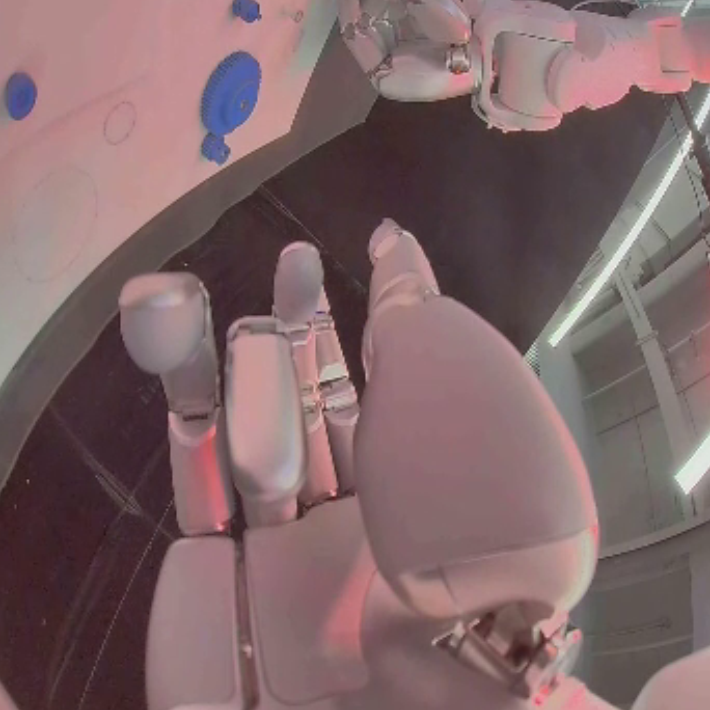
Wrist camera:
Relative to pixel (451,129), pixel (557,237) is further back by 0.108 m.
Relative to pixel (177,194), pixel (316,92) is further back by 0.114 m.
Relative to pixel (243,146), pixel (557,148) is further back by 0.367 m.
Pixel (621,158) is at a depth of 0.558 m.
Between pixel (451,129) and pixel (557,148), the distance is 0.355 m.
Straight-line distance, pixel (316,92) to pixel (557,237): 0.940 m.
